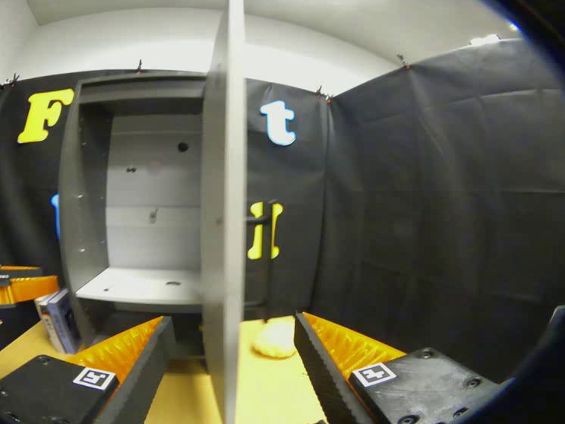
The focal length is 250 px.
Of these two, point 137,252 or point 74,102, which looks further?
point 137,252

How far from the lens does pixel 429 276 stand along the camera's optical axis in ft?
2.38

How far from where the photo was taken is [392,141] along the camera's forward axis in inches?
35.66

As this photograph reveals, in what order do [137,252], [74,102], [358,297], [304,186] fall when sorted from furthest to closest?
[304,186] → [358,297] → [137,252] → [74,102]

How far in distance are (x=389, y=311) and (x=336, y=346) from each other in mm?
938

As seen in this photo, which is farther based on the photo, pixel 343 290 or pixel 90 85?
pixel 343 290

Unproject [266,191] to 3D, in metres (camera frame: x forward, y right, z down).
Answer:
(1.110, -0.070, -0.104)

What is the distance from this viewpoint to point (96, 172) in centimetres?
56.4

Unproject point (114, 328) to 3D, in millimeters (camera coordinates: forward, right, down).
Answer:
(541, -498, 427)

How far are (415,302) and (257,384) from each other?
0.63 metres

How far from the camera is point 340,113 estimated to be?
1.18 meters

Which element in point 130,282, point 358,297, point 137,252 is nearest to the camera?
point 130,282

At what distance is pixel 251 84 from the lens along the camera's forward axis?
41.84 inches

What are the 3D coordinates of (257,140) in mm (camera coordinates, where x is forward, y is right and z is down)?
(1082, -105, -374)

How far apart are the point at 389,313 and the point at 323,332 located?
0.93 m

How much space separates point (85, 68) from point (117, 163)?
78.8 centimetres

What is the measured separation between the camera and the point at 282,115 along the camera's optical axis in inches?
44.32

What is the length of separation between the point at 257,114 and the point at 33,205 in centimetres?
115.2

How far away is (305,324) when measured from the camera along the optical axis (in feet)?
0.43

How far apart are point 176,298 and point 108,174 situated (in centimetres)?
51.8

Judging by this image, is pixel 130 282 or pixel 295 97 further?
pixel 295 97

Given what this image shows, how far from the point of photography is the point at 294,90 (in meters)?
1.16

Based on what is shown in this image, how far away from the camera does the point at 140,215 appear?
685 millimetres
